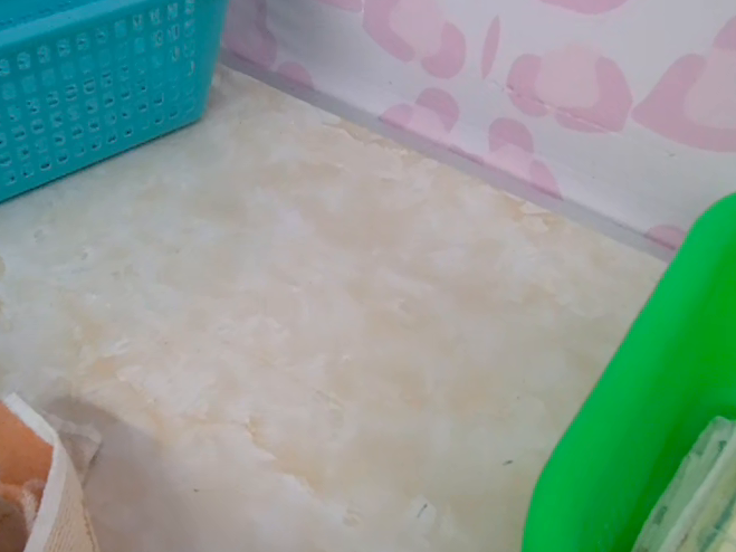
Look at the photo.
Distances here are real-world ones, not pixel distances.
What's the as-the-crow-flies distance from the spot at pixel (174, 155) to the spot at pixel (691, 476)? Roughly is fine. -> 13 inches
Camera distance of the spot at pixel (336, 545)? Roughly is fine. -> 12 inches
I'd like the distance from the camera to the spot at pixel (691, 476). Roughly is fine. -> 13 inches
